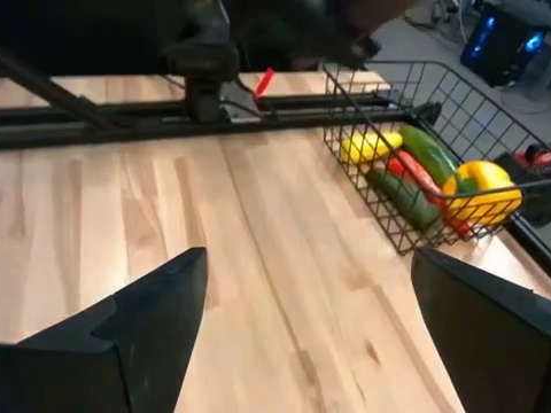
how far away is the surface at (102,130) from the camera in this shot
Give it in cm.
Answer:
50.9 cm
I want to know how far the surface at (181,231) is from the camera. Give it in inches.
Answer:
17.1 in
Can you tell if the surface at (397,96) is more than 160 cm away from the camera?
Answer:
no
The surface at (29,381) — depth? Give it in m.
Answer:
0.042 m
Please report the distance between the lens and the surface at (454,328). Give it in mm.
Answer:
85 mm
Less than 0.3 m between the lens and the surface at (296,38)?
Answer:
yes
